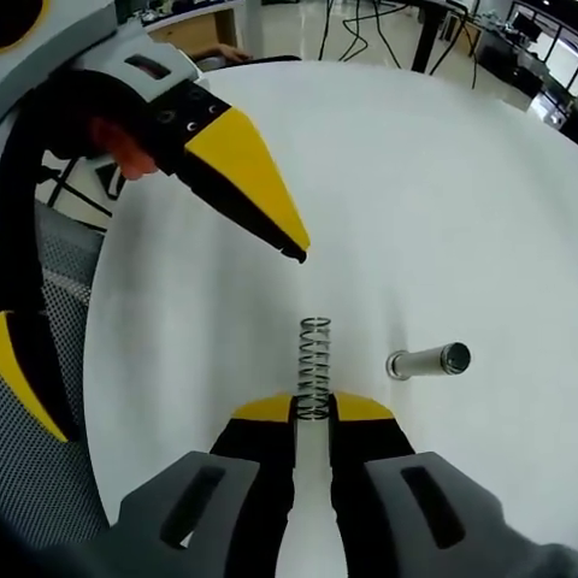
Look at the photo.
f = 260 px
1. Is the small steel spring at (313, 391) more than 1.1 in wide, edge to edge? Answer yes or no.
No
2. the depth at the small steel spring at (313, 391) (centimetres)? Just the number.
12.0
